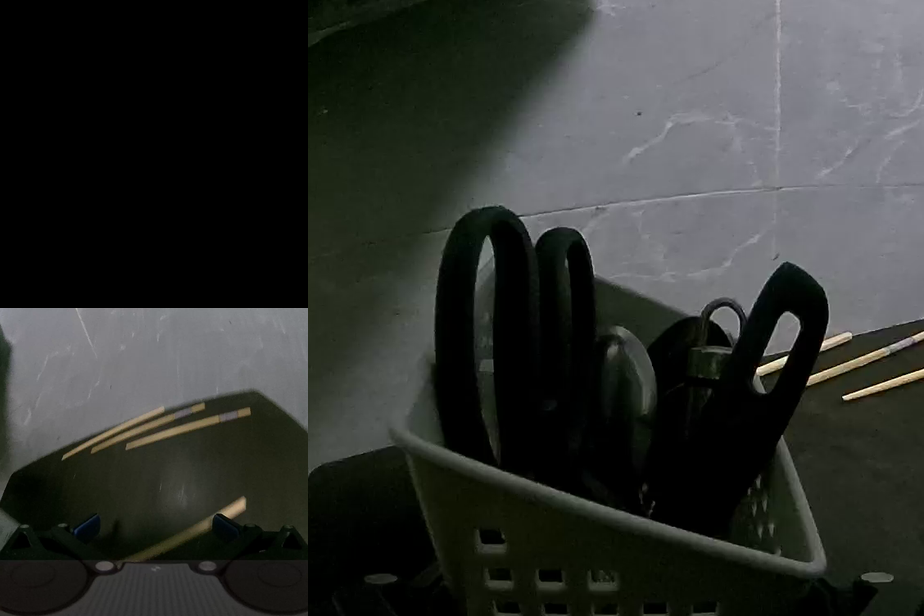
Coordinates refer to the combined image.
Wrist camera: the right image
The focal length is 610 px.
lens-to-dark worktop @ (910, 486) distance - 0.337 m.
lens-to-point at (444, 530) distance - 0.099 m.
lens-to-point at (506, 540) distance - 0.099 m.
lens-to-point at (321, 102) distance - 0.316 m.
